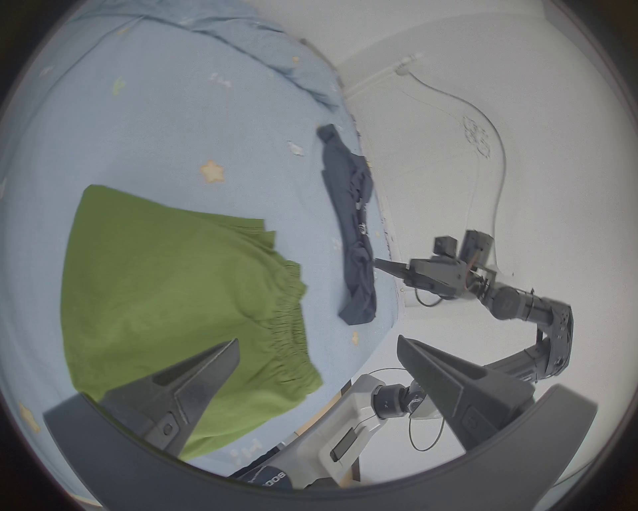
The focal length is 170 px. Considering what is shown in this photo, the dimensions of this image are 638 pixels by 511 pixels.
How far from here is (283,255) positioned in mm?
282

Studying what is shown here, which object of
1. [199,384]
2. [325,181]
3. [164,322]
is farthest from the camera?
[325,181]

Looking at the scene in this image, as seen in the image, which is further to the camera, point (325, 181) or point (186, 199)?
point (325, 181)

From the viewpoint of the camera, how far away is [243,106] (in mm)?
264

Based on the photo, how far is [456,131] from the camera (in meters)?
0.541

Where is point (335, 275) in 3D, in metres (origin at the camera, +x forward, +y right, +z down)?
(0.388, 0.040, 0.045)

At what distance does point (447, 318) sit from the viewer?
607 millimetres

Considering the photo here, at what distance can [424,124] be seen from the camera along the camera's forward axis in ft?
2.062

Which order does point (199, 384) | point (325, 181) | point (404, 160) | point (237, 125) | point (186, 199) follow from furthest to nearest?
point (404, 160), point (325, 181), point (237, 125), point (186, 199), point (199, 384)

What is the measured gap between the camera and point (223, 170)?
22.1 cm

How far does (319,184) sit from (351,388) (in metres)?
0.523

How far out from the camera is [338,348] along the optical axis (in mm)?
346

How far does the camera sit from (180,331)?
13.7 centimetres

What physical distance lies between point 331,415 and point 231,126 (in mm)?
599

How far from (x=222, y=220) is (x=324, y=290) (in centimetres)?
23.2

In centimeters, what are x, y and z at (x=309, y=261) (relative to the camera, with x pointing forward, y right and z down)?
(33.0, -1.6, 1.2)

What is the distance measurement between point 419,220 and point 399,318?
0.445 metres

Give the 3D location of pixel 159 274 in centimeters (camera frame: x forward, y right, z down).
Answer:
(13.0, -15.3, 1.8)

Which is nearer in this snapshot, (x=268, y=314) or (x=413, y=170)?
(x=268, y=314)

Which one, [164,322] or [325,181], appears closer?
[164,322]

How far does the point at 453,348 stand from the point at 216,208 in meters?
0.942

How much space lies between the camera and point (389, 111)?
2.398 feet

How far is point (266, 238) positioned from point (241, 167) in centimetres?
12.9
